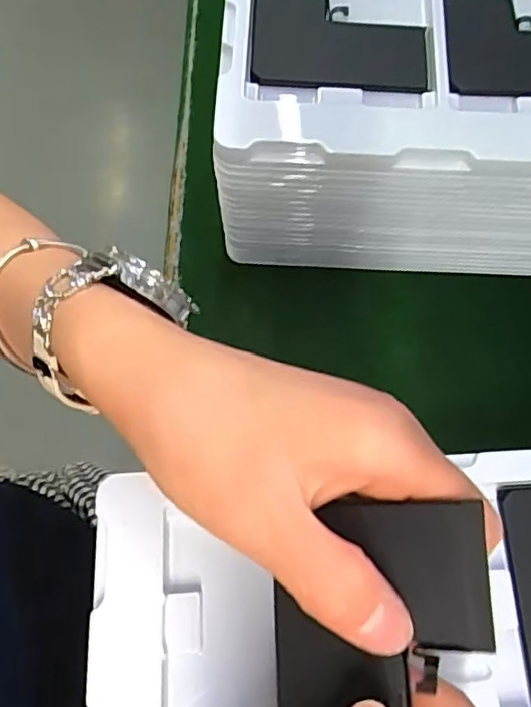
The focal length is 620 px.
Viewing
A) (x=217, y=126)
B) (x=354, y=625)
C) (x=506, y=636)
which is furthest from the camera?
(x=217, y=126)

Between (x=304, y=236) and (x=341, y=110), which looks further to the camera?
(x=304, y=236)

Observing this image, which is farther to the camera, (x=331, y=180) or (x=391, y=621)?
(x=331, y=180)

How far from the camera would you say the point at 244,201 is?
329mm

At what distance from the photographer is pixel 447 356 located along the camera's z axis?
0.456 metres

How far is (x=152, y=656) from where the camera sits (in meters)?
0.248

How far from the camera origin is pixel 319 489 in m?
0.181

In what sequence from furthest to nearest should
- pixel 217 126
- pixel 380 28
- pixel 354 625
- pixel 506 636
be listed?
pixel 380 28 > pixel 217 126 > pixel 506 636 > pixel 354 625

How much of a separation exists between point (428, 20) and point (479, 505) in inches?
10.49

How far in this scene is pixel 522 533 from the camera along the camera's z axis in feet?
0.883

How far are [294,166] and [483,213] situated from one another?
107 millimetres

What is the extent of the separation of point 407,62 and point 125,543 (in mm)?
264

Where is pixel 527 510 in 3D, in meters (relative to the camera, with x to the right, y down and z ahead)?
(0.116, 0.069, 0.271)

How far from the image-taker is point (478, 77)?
30.6cm

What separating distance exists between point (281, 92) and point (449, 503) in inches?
8.69

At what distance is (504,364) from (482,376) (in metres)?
0.019

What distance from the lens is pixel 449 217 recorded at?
329 millimetres

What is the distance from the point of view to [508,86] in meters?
0.305

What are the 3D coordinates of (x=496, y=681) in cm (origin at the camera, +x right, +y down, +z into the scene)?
(9.1, 12.9, 24.5)

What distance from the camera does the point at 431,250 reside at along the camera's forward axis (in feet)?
1.197

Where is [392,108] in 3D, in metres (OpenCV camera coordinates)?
(0.062, -0.120, 0.298)

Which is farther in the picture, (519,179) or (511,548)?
(519,179)

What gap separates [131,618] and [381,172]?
225 millimetres
